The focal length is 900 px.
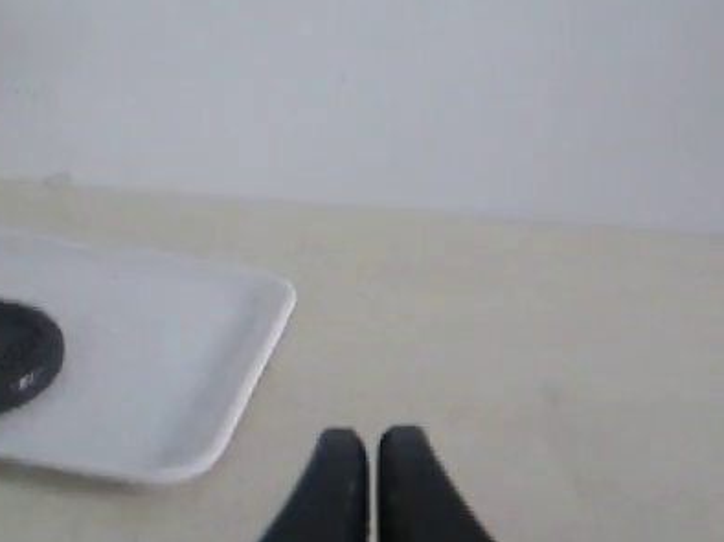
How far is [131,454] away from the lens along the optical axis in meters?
0.443

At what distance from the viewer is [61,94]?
66.1 cm

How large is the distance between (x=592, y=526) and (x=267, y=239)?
12.71 inches

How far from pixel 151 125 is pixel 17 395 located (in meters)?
0.274

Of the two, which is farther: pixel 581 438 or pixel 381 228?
pixel 381 228

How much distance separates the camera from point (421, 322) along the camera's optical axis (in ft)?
1.881

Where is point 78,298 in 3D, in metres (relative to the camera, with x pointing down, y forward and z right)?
(0.017, 0.562, -0.174)

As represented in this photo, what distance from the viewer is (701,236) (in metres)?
0.709

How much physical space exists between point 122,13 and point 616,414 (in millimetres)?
422

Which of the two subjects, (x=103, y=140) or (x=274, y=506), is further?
(x=103, y=140)

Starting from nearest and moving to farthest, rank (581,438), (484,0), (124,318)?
(581,438)
(124,318)
(484,0)

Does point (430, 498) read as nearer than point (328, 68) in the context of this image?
Yes

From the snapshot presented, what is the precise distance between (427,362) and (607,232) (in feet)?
0.834

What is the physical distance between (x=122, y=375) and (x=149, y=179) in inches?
9.24

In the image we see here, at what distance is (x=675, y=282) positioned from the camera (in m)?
0.649

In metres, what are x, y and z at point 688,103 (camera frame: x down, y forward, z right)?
(-0.121, 0.650, 0.236)

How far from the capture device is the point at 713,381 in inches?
21.27

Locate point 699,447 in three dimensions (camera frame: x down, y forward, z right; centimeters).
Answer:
(9.4, 48.2, 17.9)

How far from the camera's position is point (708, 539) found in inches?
16.67

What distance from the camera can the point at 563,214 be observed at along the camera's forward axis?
696 millimetres

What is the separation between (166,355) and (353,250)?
18.2 centimetres

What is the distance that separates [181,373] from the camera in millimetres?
503

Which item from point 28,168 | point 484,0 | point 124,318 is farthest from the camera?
point 28,168
